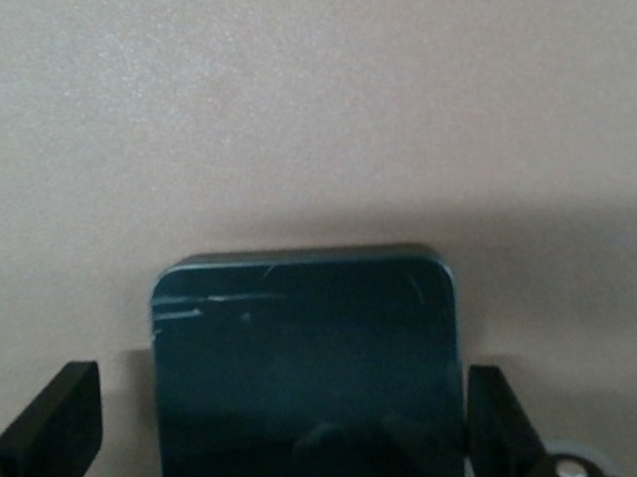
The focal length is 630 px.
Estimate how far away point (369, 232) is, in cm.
15.9
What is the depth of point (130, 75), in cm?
16.3
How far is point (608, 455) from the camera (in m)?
0.155
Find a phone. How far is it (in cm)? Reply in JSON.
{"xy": [311, 372], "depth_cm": 14.4}
